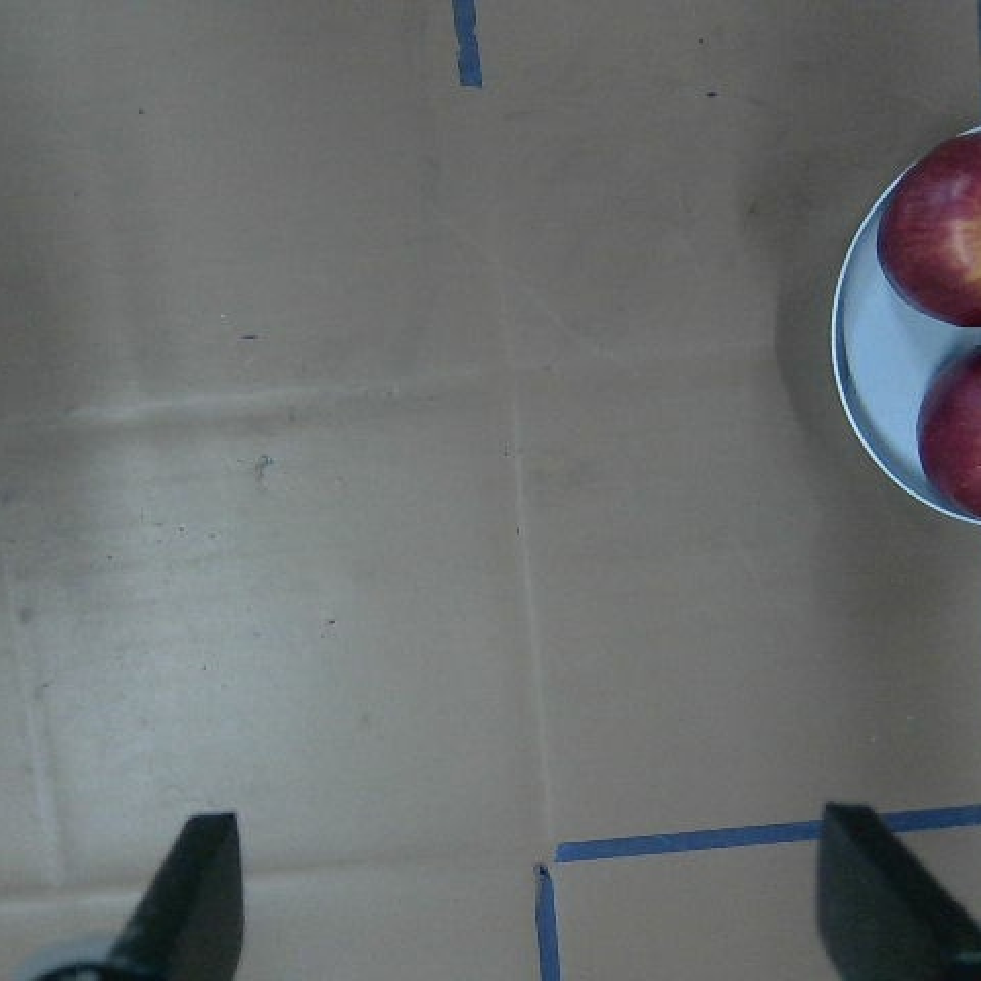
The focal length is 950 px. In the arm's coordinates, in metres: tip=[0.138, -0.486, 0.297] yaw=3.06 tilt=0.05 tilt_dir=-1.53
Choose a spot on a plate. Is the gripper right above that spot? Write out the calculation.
Plate: at (888, 348)
Going straight down, the gripper lands at: (488, 581)
Gap right in the picture ≈ 0.185 m
Gap up in the picture ≈ 0.106 m
Picture right, in the arm's axes = (cos(yaw), sin(yaw)) = (cos(3.06), sin(3.06)) = (-0.997, 0.082)
Picture up, in the arm's axes = (-sin(yaw), cos(yaw)) = (-0.082, -0.997)
Move = gap right × picture right + gap up × picture up = 0.185 × (-0.997, 0.082) + 0.106 × (-0.082, -0.997) = (-0.193, -0.091) m
Target = tip + move = (0.138, -0.486) + (-0.193, -0.091) = (-0.055, -0.577) m
Length of the move = √((-0.193)² + (-0.091)²) = 0.213 m
Lined up (within 0.02 m)? 0.213 ≥ 0.02, so no
